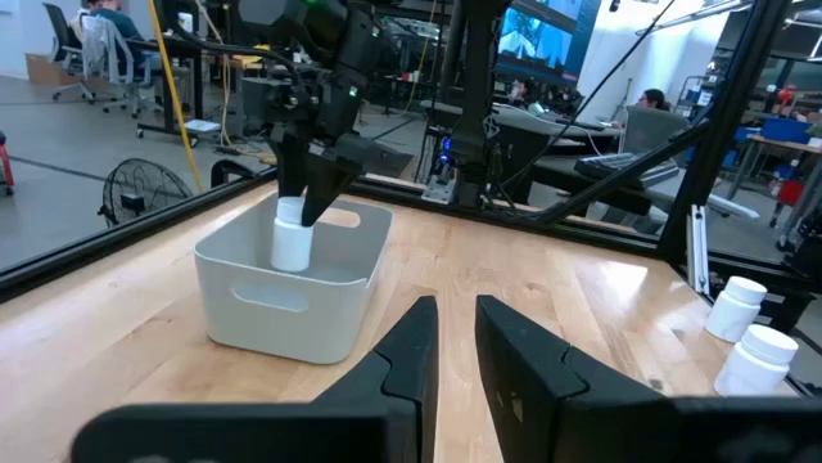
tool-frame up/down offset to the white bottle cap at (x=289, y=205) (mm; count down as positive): 59
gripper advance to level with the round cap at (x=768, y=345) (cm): 21.0
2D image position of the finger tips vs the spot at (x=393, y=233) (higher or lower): lower
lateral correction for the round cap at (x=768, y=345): right
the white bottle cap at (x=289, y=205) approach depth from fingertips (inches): 12.1
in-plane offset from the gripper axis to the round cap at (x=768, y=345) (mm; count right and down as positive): [299, 157]
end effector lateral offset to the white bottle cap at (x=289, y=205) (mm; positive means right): -138
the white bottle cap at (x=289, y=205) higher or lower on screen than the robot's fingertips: higher
